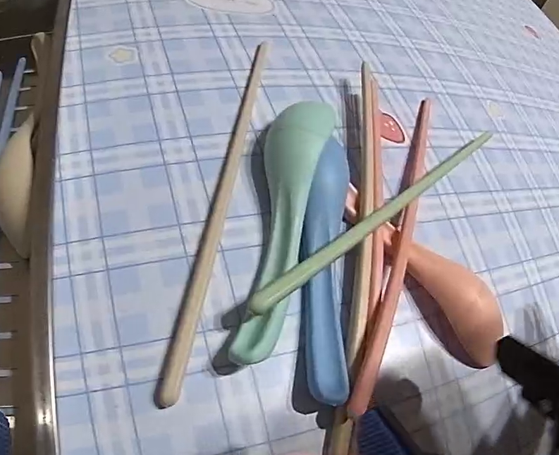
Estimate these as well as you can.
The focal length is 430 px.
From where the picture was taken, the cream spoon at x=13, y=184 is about 0.149 meters away.
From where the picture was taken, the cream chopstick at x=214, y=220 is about 0.198 meters away.
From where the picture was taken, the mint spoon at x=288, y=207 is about 0.198 meters away.
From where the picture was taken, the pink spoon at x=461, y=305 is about 0.196 meters away.
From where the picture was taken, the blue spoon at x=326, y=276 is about 0.195 meters away.
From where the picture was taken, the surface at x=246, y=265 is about 0.194 meters away.
